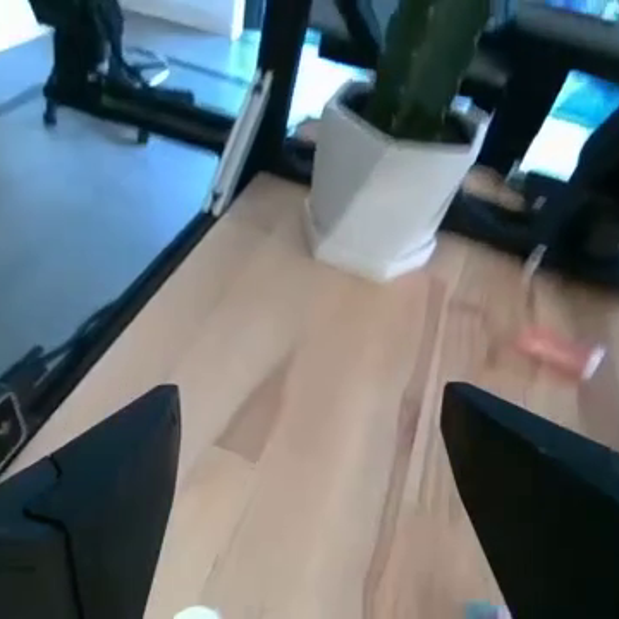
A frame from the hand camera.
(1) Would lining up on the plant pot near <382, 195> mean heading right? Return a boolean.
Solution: true
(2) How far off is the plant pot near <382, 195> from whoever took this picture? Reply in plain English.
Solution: About 17.9 inches from the camera.
